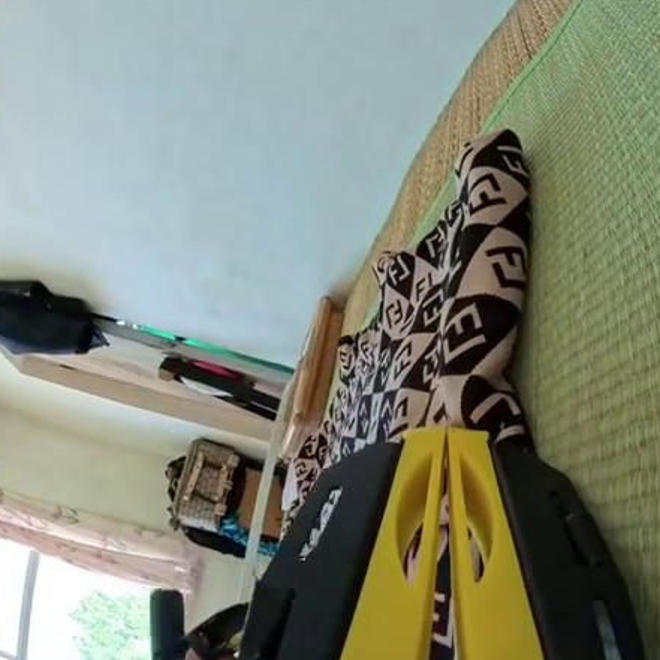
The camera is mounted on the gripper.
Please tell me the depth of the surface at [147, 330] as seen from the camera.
The surface at [147, 330] sits about 130.5 cm away.
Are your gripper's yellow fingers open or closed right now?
Closed, or very nearly
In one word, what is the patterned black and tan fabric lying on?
Mat
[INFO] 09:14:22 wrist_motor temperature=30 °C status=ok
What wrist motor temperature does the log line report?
30 °C
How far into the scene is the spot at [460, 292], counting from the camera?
Somewhere near 17.2 cm.
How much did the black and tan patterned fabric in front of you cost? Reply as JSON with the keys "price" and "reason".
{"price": null, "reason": "I can't tell the price from a photo"}
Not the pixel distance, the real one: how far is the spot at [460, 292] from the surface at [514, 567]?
It comes to 12.6 cm.
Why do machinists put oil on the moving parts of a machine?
Oil reduces friction and wear between the parts as they move.
